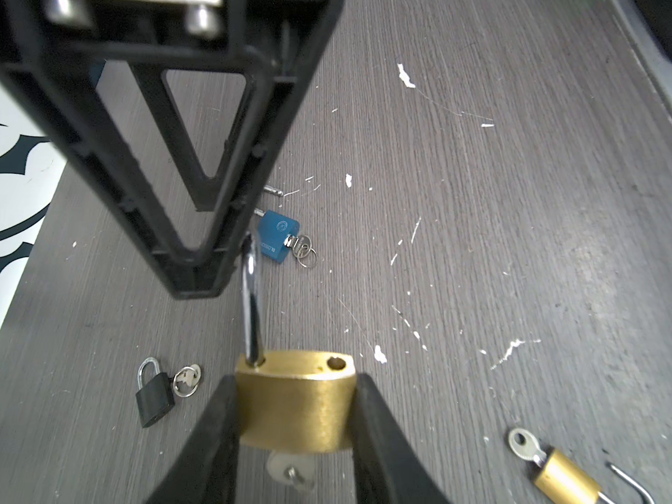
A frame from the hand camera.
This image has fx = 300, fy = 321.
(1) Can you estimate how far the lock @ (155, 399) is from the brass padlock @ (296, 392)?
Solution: 234 mm
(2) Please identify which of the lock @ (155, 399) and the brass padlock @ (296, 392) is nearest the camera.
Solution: The brass padlock
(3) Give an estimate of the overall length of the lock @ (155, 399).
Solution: 57 mm
